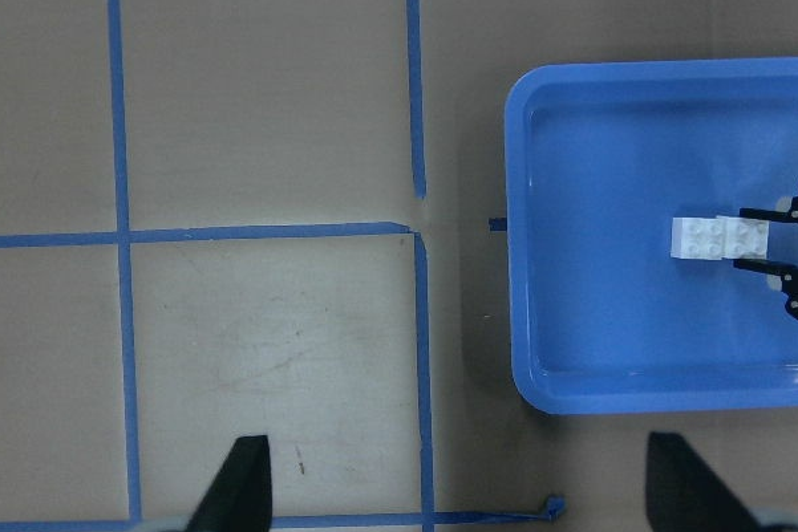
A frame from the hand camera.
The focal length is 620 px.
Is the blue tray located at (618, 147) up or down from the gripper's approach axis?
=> up
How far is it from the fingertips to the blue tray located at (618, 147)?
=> 384 millimetres
